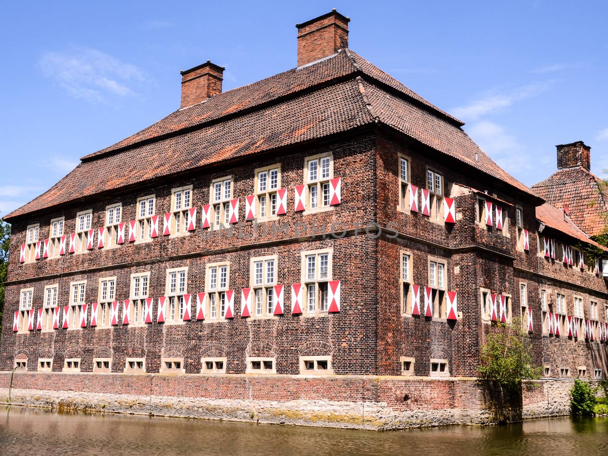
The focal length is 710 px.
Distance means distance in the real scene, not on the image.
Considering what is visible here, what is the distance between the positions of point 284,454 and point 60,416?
1268cm

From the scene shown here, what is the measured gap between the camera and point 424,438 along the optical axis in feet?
55.7

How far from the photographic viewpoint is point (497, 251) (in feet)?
76.2

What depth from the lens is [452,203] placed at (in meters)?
23.0

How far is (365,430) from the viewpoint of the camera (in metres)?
18.1

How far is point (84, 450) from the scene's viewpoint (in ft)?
47.7

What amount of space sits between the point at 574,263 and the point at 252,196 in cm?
1636

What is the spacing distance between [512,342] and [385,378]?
211 inches

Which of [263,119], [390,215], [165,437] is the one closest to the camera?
[165,437]

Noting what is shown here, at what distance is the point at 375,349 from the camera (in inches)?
744

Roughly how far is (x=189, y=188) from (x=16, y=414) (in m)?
9.92

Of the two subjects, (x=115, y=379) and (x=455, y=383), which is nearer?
(x=455, y=383)

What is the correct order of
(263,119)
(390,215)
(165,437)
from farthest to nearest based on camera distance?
(263,119)
(390,215)
(165,437)

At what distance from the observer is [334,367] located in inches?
769

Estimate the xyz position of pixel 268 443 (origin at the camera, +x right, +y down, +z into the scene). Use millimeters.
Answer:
(-785, 4743, 15494)

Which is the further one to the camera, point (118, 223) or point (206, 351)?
point (118, 223)

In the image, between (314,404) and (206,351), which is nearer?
(314,404)

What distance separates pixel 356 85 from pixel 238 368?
9799mm

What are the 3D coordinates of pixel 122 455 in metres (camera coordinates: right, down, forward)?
(-3.54, 4.43, 13.70)

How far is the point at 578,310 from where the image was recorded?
31.0 m

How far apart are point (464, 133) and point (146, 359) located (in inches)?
587

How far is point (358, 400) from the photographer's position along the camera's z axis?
18.5 meters

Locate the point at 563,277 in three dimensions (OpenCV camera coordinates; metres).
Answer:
(11.09, 2.10, 30.19)
